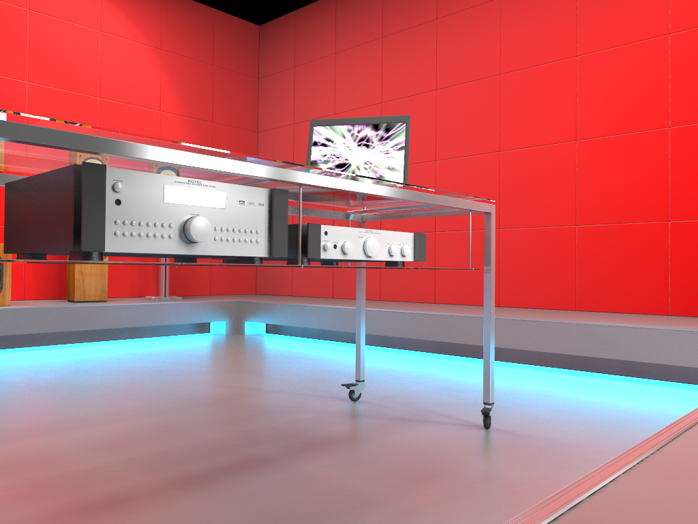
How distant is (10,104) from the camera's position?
4079 millimetres

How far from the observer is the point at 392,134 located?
6.39 feet

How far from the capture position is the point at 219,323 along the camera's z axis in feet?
14.6

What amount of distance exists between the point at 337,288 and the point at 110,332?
1750 millimetres

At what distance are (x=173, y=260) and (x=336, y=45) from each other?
2207mm

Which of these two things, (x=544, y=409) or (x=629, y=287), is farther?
(x=629, y=287)

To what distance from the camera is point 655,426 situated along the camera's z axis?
6.09ft

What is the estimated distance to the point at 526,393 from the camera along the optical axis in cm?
236

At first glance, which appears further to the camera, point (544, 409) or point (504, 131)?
point (504, 131)

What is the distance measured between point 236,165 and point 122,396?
4.66 feet

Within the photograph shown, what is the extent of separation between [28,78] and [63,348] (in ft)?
6.35

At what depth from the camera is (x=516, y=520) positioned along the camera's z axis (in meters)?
0.53

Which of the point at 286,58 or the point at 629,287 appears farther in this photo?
the point at 286,58

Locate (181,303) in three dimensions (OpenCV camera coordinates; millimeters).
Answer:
(-1143, 282, 4128)

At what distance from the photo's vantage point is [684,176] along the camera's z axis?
316 centimetres

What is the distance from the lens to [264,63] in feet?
18.3

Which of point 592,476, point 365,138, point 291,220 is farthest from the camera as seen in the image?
point 291,220

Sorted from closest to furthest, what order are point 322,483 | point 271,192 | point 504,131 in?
point 271,192, point 322,483, point 504,131

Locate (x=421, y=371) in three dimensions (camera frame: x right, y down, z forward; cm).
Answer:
(34, 52, 285)

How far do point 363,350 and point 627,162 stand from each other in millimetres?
2090

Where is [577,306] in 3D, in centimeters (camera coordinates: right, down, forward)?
(134, 26, 354)

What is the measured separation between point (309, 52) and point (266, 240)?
429cm

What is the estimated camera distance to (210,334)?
441 centimetres
